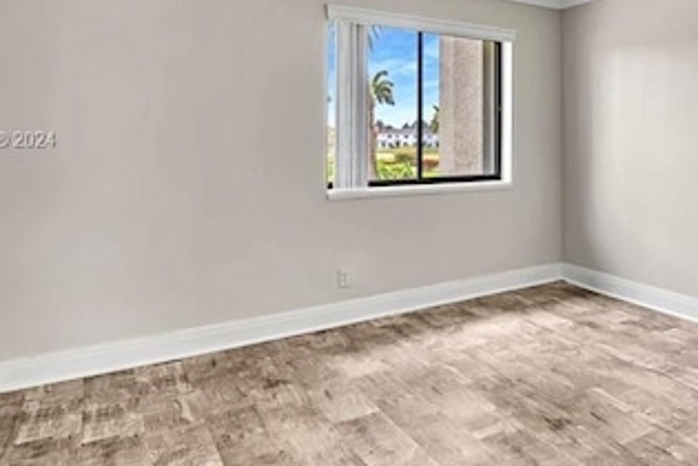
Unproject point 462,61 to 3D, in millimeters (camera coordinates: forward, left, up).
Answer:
(5028, -971, 1475)

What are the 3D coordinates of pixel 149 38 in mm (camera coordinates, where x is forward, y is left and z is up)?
(3607, 1073, 1102)

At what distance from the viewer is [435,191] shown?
4.49 m

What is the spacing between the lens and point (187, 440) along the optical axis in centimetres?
290

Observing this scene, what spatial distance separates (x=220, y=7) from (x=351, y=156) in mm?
1237

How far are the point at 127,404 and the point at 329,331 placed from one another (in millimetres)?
1241

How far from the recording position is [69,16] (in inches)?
136

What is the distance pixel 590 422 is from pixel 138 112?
284 centimetres

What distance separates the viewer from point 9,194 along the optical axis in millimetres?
3484

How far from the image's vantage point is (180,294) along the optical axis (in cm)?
387

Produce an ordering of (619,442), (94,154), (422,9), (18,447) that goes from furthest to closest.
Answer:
(422,9) → (94,154) → (18,447) → (619,442)

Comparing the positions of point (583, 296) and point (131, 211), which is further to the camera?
point (583, 296)

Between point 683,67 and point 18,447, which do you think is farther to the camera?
point 683,67

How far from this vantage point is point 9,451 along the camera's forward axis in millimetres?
2940

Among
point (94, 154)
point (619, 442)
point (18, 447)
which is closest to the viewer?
point (619, 442)

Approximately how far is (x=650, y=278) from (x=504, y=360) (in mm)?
1547

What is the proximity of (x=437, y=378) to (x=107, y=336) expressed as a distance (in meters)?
1.79

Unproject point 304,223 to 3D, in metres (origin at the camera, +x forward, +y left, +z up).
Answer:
(4.12, 0.25, 0.09)

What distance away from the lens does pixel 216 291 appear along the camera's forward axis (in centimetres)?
395

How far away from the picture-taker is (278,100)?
3945 millimetres

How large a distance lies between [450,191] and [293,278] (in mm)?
1298

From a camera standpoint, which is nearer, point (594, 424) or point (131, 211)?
point (594, 424)

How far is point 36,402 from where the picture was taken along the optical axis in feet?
11.2
